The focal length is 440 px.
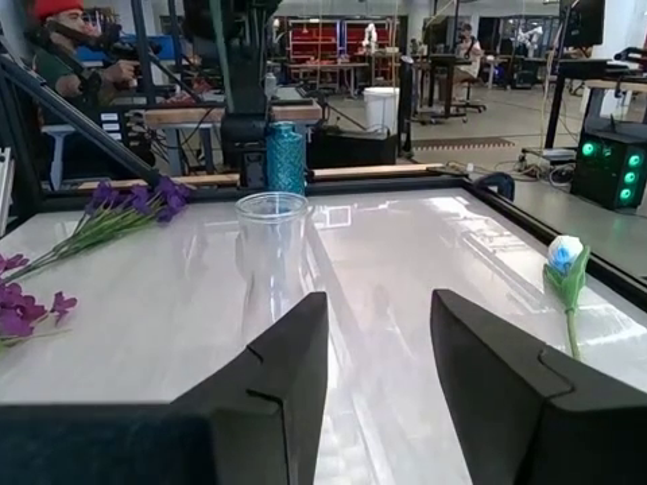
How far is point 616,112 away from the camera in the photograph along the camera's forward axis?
3.553m

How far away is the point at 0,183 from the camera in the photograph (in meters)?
0.639

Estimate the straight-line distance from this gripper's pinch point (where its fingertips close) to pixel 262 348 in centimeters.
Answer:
4.2

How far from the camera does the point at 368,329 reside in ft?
1.290

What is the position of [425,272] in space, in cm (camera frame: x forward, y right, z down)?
(49.0, 11.5, 3.4)

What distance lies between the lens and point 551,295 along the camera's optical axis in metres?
0.437

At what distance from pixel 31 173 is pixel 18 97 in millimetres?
113

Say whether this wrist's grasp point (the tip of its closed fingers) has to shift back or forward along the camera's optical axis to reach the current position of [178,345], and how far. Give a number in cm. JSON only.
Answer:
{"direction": "forward", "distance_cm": 26.6}

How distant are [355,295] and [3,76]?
23.58 inches

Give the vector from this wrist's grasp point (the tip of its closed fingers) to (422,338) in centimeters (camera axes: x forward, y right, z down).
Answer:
(26.7, 7.4, 6.5)

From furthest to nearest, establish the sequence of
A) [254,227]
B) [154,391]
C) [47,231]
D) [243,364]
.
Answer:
[47,231] → [154,391] → [254,227] → [243,364]

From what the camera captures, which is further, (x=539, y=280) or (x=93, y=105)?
(x=93, y=105)

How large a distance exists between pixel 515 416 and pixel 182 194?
69.6 centimetres

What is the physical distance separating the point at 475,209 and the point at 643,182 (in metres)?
3.329

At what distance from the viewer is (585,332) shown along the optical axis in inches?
14.87

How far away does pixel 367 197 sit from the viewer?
0.754 m

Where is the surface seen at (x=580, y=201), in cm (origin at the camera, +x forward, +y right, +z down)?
(342.1, 204.4, -32.8)

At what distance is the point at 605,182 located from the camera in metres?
3.288

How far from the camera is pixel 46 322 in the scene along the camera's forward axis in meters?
0.409

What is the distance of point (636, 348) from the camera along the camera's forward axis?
1.170ft

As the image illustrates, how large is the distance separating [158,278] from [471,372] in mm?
459

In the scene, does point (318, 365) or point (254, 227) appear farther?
point (254, 227)

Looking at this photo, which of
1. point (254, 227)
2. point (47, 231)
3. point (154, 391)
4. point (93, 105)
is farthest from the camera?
point (93, 105)

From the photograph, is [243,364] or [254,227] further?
[254,227]

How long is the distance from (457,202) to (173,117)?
5.776ft

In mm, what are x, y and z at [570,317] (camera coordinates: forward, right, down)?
(392, 225, 68)

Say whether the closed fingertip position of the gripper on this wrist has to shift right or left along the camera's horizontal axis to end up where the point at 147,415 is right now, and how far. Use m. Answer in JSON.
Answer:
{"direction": "left", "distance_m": 0.026}
